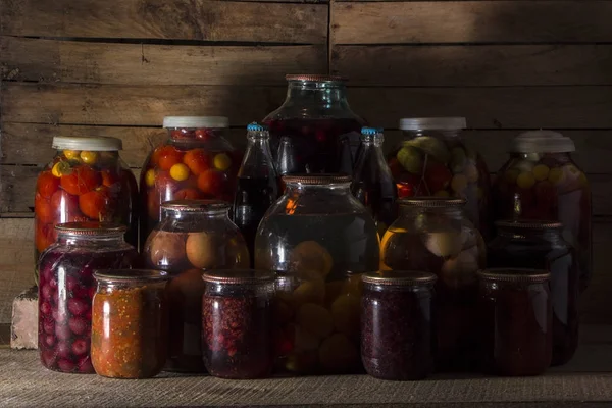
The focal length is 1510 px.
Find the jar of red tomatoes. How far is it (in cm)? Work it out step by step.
Pixel: (548, 190)
Edges: (517, 137), (591, 273)
Size in pixels = sqrt((591 - 517)^2 + (273 - 137)^2) = 155 px
Actual size ≈ 20.8 cm
Distance = focal length * actual size / size in pixels = 1510 * 20.8 / 155 = 202.6 cm
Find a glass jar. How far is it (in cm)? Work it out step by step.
Pixel: (318, 272)
Edges: (316, 176), (318, 372)
Size in pixels = sqrt((318 - 316)^2 + (372 - 176)^2) = 196 px
Actual size ≈ 24.0 cm
Distance = focal length * actual size / size in pixels = 1510 * 24.0 / 196 = 184.9 cm
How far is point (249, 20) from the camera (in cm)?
218.5
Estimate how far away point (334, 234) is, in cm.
184.2
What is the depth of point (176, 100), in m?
2.19
